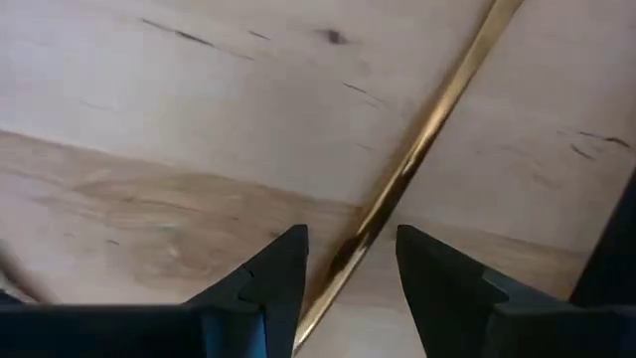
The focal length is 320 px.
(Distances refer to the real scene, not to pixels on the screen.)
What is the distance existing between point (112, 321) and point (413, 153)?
88 millimetres

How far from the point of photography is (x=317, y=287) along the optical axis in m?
0.113

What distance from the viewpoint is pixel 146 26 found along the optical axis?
0.087 m

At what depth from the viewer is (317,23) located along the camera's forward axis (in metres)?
0.090

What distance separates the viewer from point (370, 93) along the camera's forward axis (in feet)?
0.316

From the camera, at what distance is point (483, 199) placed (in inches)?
4.27

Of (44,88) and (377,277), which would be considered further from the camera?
(377,277)

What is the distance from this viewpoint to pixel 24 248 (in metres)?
0.101

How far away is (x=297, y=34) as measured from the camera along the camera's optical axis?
0.296 feet

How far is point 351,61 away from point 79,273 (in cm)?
11.0

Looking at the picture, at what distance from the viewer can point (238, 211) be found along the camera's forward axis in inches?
4.06

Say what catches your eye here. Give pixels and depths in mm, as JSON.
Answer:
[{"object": "slim gold-tan knife", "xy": [412, 159], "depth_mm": 102}]

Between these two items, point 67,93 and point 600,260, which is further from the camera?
point 600,260

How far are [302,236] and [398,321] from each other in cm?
5.7

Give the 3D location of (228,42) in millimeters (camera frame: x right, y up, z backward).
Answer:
(-26, 38, -89)

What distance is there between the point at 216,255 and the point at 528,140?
0.109 metres

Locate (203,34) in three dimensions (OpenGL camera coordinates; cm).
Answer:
(-3.2, 4.0, -8.8)
